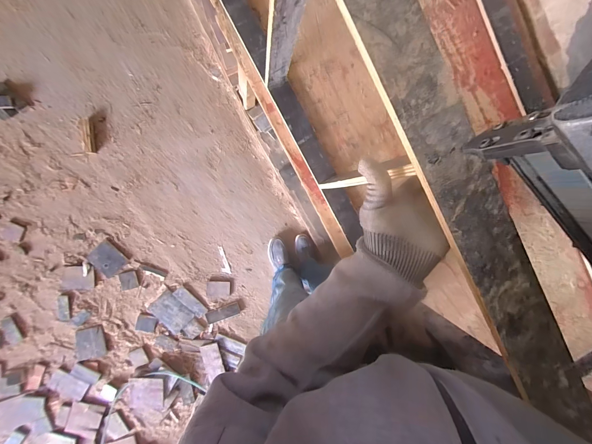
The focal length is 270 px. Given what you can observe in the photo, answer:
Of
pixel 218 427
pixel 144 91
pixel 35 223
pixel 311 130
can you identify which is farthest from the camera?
pixel 144 91

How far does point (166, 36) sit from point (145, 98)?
1.004 ft

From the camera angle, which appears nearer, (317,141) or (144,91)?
(317,141)

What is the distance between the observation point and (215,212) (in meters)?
1.384

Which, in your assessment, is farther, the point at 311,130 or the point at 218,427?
the point at 311,130

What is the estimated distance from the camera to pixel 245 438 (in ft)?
0.794

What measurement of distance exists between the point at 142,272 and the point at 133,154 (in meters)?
0.576

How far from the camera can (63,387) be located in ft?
4.015

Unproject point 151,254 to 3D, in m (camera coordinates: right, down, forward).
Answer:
(-0.715, 0.163, 1.346)

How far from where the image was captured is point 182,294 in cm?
136.5

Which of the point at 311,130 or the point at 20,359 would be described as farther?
the point at 20,359

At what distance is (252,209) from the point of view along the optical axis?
4.619 feet

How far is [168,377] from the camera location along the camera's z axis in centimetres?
132.9

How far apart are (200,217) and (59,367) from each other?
2.927 feet

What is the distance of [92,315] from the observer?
49.88 inches

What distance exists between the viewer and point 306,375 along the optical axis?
321 millimetres

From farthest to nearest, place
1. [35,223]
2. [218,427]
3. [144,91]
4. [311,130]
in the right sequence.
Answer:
[144,91]
[35,223]
[311,130]
[218,427]

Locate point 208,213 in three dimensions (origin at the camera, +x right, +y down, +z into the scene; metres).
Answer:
(-0.444, -0.043, 1.385)

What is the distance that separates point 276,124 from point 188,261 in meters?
0.924

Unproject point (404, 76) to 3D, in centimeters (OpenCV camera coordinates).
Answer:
(9.9, -13.3, 24.8)

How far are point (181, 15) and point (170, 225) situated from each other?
100.7 centimetres

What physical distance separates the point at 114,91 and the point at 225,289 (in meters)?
1.086

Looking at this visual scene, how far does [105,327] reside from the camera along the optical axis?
1.283 m
